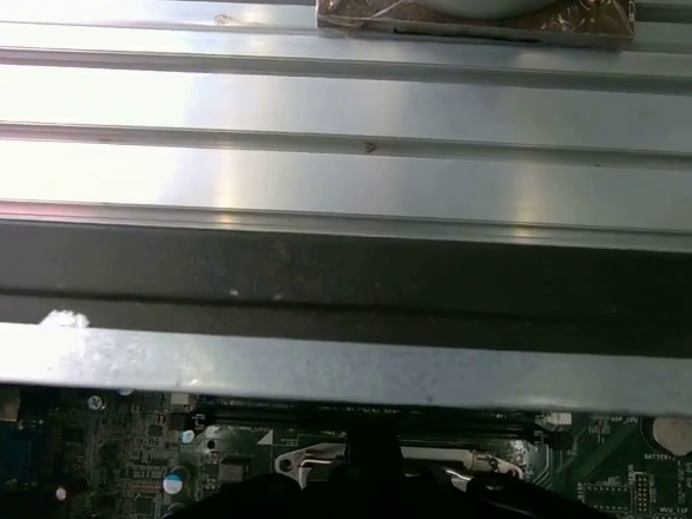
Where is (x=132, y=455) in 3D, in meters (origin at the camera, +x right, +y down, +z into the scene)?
(-0.089, 0.082, 0.194)

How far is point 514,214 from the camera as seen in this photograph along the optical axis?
0.23 metres

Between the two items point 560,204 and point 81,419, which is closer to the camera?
point 81,419

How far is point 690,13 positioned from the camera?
24.6 centimetres

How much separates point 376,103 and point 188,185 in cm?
10.4

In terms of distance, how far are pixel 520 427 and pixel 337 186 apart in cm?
13.8

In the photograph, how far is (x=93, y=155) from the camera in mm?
234

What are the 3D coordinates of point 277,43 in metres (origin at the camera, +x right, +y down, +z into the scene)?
(-0.035, -0.112, 0.240)

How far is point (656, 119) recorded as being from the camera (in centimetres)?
23.9

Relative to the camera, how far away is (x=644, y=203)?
0.23 m

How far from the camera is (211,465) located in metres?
0.19

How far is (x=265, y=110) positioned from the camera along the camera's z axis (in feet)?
0.78

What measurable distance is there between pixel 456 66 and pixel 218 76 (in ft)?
0.40

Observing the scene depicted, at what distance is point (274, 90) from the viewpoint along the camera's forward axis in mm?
239

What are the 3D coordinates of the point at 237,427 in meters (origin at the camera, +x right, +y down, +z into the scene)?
(-0.046, 0.070, 0.195)

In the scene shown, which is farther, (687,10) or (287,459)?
(687,10)

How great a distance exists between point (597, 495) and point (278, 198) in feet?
0.64

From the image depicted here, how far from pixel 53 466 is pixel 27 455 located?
1.1 cm

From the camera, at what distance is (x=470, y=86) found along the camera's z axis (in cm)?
24.0

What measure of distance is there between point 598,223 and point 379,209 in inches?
4.29

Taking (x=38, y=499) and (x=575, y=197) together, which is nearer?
(x=38, y=499)
